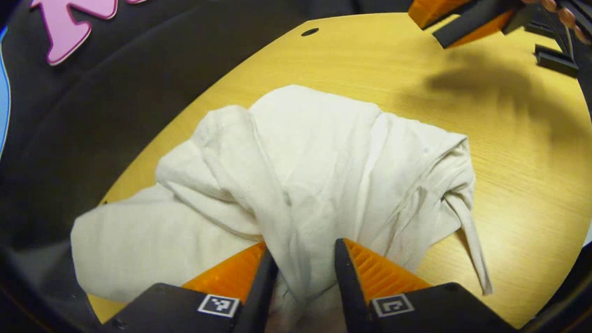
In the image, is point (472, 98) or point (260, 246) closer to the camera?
point (260, 246)

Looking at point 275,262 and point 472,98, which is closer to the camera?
point 275,262

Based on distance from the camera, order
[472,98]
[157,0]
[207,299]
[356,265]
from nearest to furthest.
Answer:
[207,299] < [356,265] < [472,98] < [157,0]

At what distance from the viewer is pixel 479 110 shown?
169 millimetres

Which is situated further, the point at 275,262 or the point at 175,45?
the point at 175,45

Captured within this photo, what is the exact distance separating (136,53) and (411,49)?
520 mm

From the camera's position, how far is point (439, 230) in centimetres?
12.0

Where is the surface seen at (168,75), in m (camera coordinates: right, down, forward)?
(-0.283, -0.216, 0.391)

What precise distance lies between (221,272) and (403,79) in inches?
11.87

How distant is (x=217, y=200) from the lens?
0.138 m

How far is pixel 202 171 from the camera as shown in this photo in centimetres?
13.7

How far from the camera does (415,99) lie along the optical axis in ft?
0.722

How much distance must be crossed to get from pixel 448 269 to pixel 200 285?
144 millimetres

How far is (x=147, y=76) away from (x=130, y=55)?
0.227 feet

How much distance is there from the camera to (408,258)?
4.56 inches

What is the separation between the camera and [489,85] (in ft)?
0.580

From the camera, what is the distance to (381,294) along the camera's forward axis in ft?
0.251

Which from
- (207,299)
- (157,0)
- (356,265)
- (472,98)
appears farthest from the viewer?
(157,0)

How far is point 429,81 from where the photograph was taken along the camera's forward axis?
0.745 ft

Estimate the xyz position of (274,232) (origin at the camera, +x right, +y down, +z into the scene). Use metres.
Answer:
(-0.012, 0.042, 0.120)

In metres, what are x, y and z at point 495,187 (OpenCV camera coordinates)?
(0.157, 0.025, 0.124)

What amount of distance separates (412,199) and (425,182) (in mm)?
16

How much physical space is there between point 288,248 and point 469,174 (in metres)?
0.132
